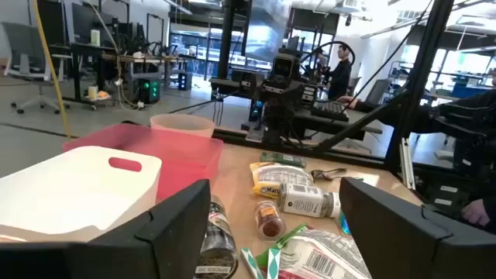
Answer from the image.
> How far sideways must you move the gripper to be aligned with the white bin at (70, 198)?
Left: 28.4 centimeters
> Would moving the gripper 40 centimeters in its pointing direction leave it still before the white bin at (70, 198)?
Nope
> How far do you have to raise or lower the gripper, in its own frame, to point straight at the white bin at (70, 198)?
Down: 15.3 centimeters
